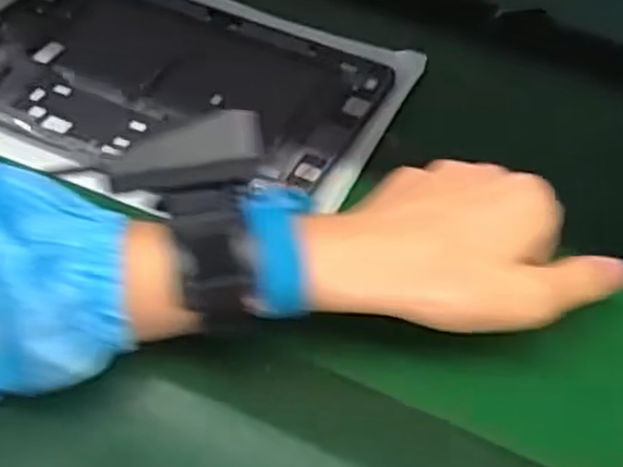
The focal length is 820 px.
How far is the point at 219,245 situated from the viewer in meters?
0.341

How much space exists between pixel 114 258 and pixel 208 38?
0.258 metres

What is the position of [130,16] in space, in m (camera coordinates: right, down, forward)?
(-0.123, -0.147, 0.559)

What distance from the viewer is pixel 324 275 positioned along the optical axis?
34.7cm

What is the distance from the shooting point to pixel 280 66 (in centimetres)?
53.4

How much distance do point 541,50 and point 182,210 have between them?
0.337 meters

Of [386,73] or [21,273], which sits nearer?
[21,273]

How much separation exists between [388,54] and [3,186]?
0.301 metres

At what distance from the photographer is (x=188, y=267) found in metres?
0.338

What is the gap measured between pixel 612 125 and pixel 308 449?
33.9cm

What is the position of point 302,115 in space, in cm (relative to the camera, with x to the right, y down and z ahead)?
(-0.6, -7.1, 49.8)

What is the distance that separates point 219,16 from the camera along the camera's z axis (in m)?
0.564

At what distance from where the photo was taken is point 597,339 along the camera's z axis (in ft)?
1.366

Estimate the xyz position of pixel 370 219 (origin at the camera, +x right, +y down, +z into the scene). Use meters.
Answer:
(0.026, -0.006, 0.366)

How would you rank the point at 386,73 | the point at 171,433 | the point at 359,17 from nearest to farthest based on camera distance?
the point at 171,433 < the point at 386,73 < the point at 359,17

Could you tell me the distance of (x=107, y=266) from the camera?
0.333 m

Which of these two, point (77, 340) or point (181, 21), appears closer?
point (77, 340)

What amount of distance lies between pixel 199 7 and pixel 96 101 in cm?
11.6

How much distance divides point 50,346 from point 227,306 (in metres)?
0.071

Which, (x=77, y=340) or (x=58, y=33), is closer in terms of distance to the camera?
(x=77, y=340)

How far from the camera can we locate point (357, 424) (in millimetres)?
361

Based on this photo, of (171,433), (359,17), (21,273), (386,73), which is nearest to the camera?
(21,273)

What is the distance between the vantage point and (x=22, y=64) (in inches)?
20.37
